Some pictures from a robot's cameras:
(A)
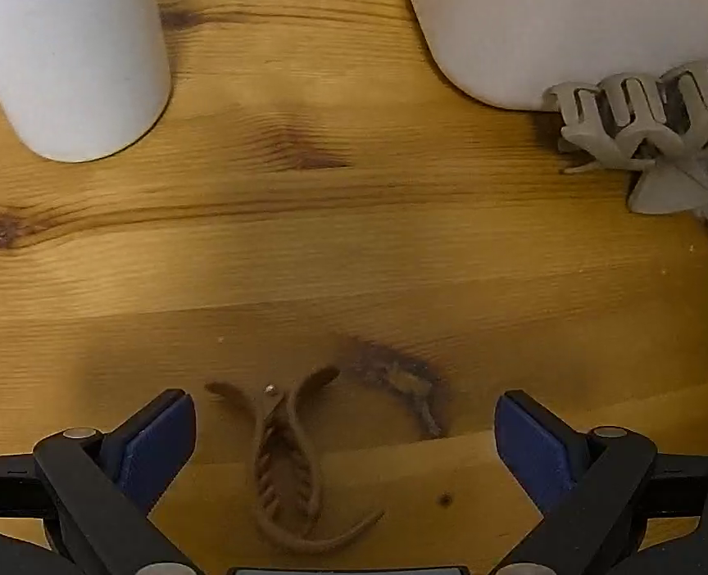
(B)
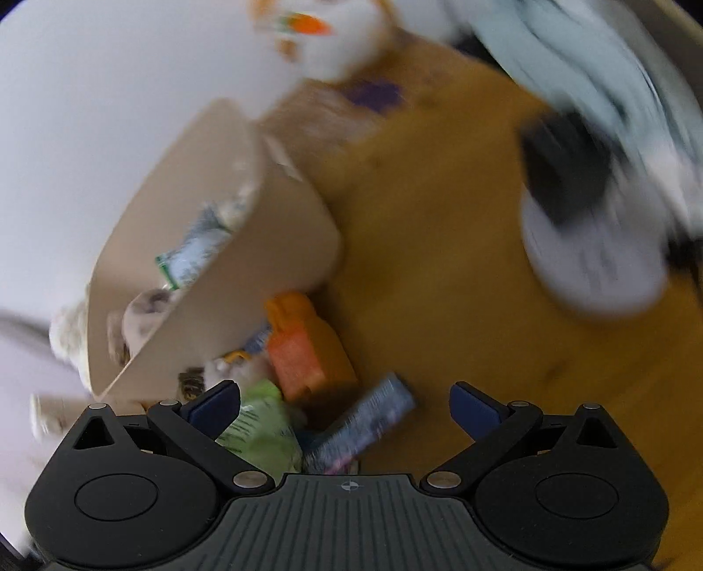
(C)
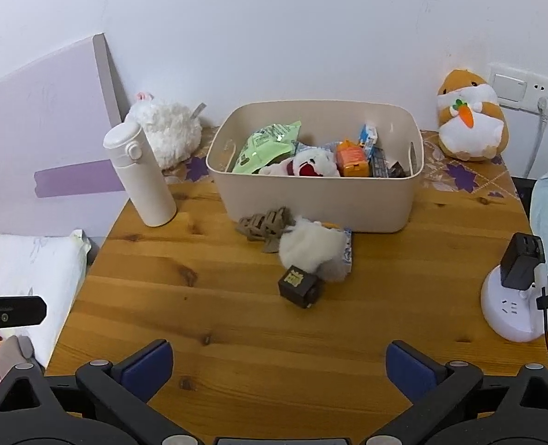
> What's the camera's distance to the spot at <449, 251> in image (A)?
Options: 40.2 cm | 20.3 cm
20.3 cm
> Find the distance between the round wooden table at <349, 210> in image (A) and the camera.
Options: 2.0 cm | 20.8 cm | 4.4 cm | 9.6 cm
20.8 cm
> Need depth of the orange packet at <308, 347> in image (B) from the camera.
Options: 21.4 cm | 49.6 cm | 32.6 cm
21.4 cm
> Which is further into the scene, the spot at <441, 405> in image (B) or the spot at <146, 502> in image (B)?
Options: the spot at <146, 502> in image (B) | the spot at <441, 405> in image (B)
the spot at <441, 405> in image (B)
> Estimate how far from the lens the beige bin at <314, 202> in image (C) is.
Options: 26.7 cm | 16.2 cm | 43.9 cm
43.9 cm
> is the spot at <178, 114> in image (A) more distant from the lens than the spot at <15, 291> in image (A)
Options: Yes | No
Yes
